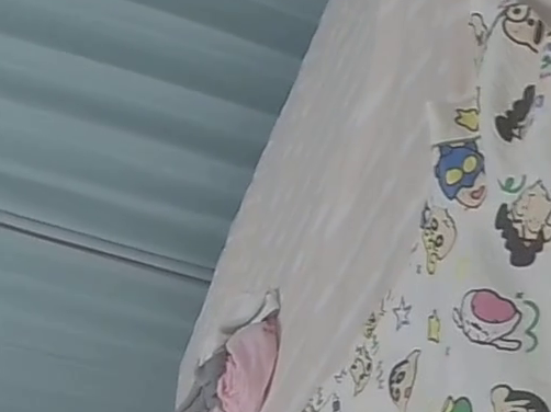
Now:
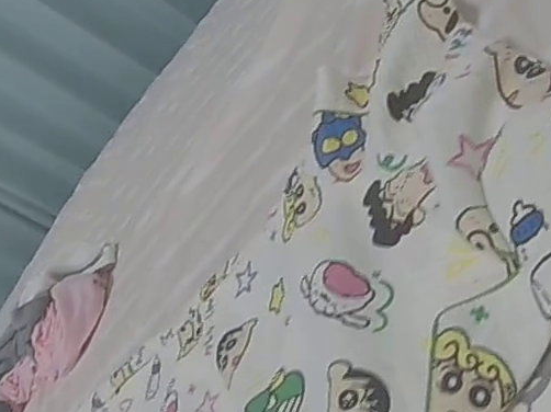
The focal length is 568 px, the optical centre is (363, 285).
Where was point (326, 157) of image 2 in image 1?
[451, 188]
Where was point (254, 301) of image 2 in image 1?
[413, 334]
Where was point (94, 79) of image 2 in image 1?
[218, 135]
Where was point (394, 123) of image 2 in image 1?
[507, 144]
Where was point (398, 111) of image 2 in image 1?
[508, 131]
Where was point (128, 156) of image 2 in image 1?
[268, 202]
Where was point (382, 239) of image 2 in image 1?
[519, 259]
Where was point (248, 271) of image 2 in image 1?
[403, 305]
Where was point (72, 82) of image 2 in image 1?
[199, 143]
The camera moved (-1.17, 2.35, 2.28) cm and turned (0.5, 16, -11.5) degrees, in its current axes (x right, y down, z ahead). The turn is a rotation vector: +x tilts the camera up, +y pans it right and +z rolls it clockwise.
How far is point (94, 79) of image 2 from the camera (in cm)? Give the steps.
In image 1: (218, 135)
Lens distortion: too large to triangulate
Depth ≈ 146.9 cm
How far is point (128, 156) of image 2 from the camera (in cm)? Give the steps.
In image 1: (268, 202)
Lens distortion: too large to triangulate
Depth ≈ 104.1 cm
